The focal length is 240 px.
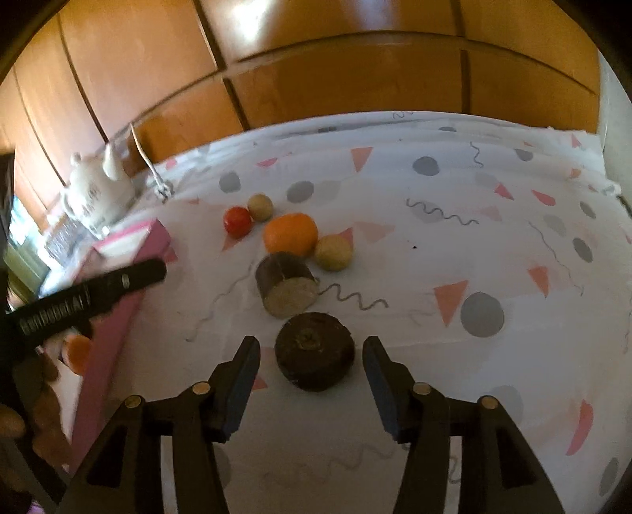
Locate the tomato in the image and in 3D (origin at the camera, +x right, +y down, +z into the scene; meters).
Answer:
(238, 221), at (-0.065, -0.049, 0.209)

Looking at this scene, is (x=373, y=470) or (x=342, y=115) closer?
(x=373, y=470)

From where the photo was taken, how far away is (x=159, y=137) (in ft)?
1.242

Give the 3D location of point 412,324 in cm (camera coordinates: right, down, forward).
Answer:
(6.1, 2.9, 13.3)

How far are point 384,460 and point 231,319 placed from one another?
0.434ft

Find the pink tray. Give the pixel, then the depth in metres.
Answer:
[115, 316], 0.162 metres

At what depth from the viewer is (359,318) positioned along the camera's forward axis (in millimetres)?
145

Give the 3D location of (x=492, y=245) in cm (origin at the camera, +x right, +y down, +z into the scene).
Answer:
(14.2, -2.4, 15.0)

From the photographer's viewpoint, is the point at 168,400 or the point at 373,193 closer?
the point at 168,400

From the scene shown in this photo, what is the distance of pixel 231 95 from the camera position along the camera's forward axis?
316 mm

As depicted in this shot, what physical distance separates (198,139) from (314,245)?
393 millimetres

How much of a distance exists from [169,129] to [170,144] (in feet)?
0.117

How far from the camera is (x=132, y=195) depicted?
0.397 m

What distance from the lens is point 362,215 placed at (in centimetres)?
20.2

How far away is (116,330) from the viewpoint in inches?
6.32

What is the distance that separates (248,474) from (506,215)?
0.899ft

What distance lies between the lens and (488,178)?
7.59 inches

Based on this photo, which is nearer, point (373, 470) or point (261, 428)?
point (373, 470)

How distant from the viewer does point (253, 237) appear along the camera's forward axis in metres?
0.216

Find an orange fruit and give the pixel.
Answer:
[79,352]
